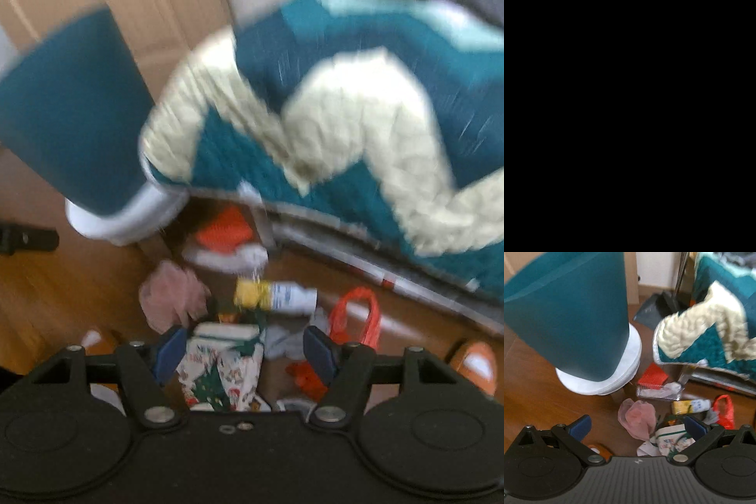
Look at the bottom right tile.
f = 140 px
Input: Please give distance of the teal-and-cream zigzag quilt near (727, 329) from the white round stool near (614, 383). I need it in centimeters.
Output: Roughly 31.8 centimeters.
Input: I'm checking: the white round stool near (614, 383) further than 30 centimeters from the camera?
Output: Yes.
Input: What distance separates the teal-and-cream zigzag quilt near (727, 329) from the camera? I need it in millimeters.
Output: Roughly 227 millimeters.
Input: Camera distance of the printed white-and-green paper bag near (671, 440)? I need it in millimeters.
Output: Roughly 433 millimeters.
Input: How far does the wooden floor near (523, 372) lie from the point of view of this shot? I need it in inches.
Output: Roughly 27.0 inches.
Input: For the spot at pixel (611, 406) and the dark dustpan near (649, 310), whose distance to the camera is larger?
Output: The dark dustpan near (649, 310).
